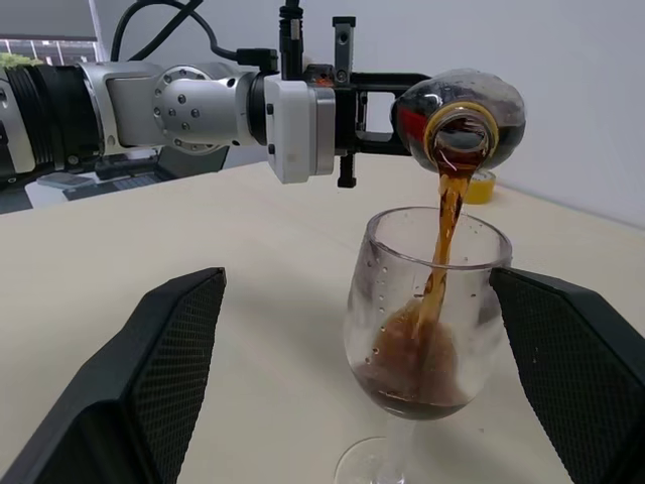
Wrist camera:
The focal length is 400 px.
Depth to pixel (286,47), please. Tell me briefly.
Maybe 214 millimeters.
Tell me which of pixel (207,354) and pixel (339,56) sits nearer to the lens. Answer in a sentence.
Pixel (207,354) is closer to the camera.
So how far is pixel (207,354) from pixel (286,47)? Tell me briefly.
Close to 182 millimeters.
